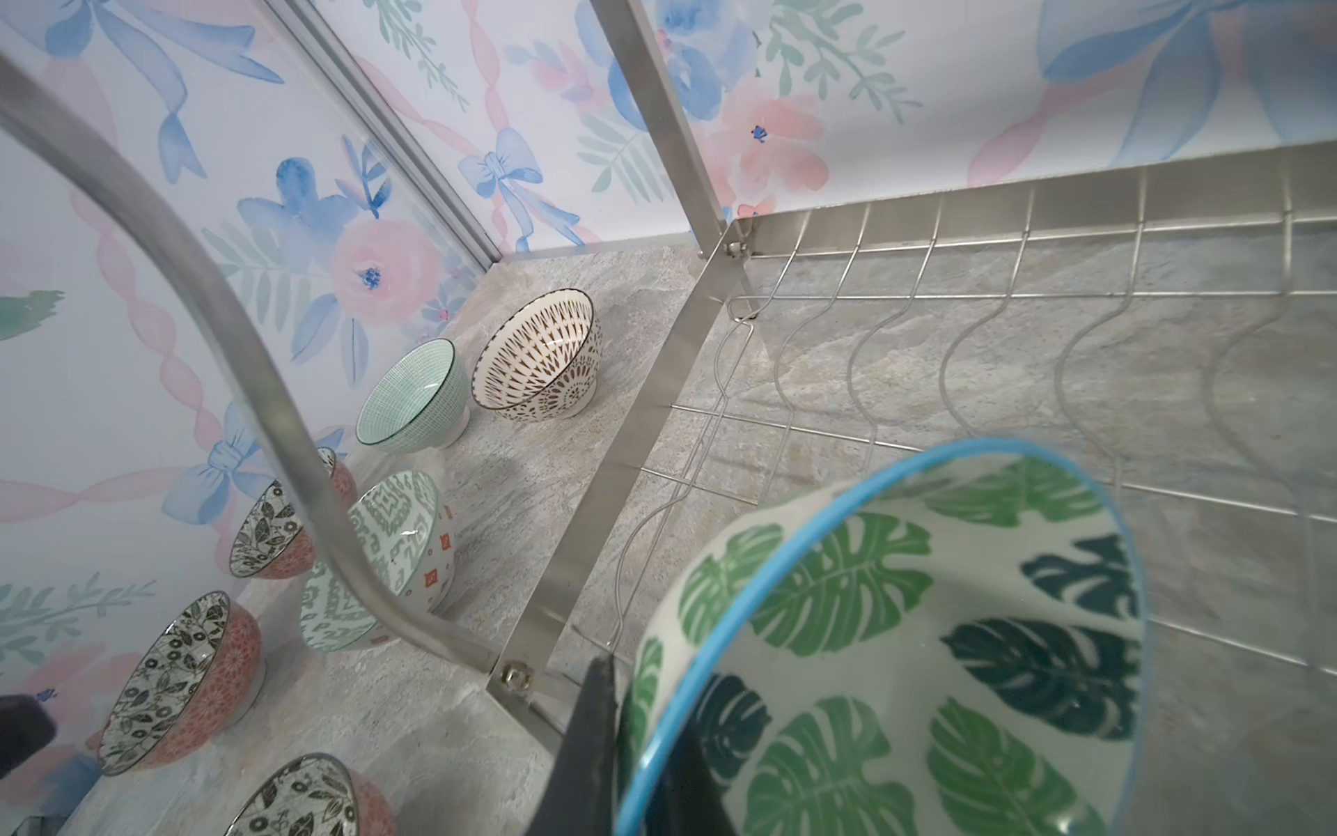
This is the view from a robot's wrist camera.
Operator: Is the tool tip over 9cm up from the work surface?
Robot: Yes
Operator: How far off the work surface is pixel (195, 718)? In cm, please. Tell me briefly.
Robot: Relative to the work surface, the height of pixel (195, 718) is 4.5cm.
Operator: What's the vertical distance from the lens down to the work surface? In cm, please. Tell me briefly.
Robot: The lens's height over the work surface is 23.5cm.
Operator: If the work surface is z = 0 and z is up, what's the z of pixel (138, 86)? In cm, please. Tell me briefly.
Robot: Measured up from the work surface, pixel (138, 86) is at 32.1cm.
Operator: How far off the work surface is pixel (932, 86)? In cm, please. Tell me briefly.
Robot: Measured up from the work surface, pixel (932, 86) is at 5.8cm.
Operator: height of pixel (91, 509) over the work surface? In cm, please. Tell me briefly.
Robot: Pixel (91, 509) is 12.8cm above the work surface.
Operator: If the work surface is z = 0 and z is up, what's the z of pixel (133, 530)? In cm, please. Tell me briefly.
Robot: Pixel (133, 530) is 9.1cm above the work surface.
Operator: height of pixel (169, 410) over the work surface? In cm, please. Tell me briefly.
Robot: Relative to the work surface, the height of pixel (169, 410) is 13.6cm.
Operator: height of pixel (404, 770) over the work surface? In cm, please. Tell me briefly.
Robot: Measured up from the work surface, pixel (404, 770) is at 0.0cm.
